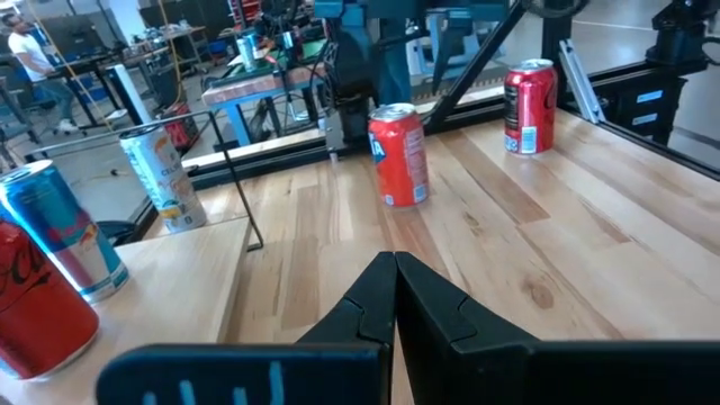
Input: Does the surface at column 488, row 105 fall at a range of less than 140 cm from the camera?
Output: Yes
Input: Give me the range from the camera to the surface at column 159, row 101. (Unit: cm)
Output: It's 421.6 cm away.
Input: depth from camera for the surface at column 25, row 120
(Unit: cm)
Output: 396.1 cm or so.
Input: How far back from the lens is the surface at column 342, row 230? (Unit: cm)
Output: 46.5 cm, roughly.
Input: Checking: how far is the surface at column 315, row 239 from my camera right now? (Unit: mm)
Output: The camera is 460 mm from the surface at column 315, row 239.
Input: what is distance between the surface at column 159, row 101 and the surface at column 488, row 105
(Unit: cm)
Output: About 450.6 cm, straight-line.
